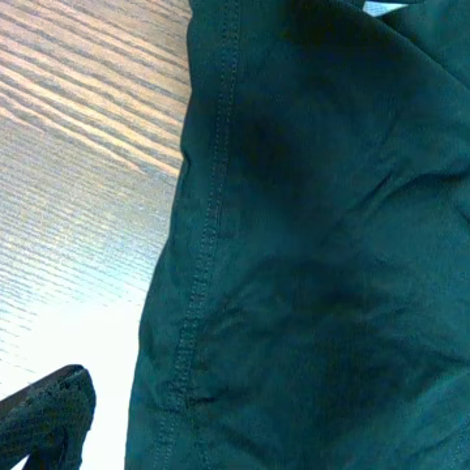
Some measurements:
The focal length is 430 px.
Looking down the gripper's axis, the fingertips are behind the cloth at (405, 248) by 7.5in.
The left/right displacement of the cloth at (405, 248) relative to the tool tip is 3.0in right.
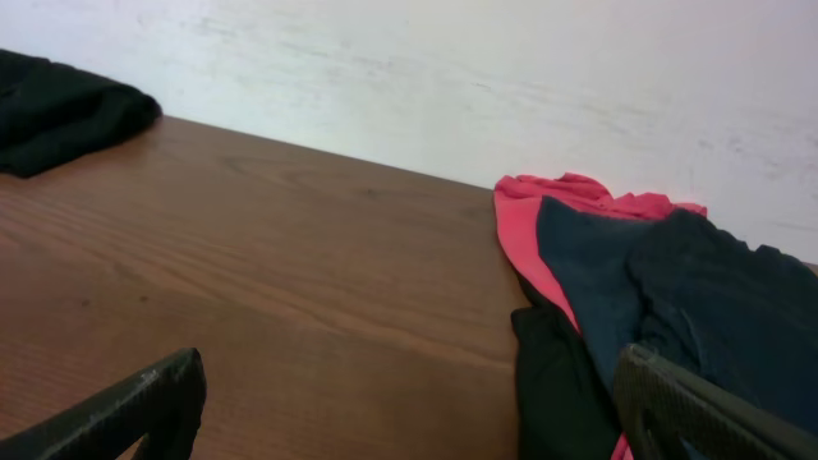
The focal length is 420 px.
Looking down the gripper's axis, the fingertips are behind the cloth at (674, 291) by 8.6in.
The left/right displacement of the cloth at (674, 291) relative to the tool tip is 8.7in right.
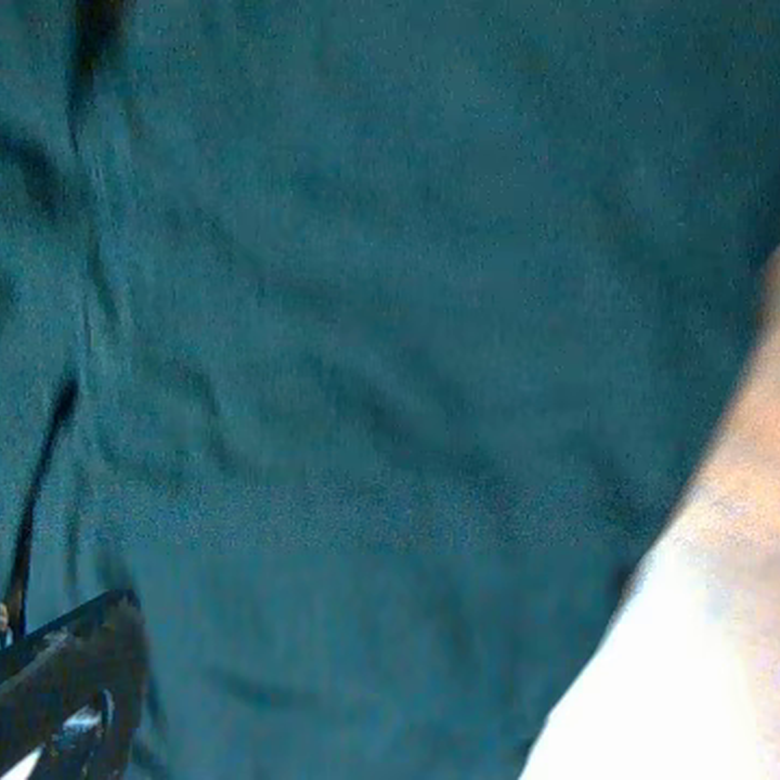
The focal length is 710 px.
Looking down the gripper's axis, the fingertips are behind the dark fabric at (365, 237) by 7.9in.
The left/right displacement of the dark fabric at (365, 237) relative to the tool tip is 1.7in left.
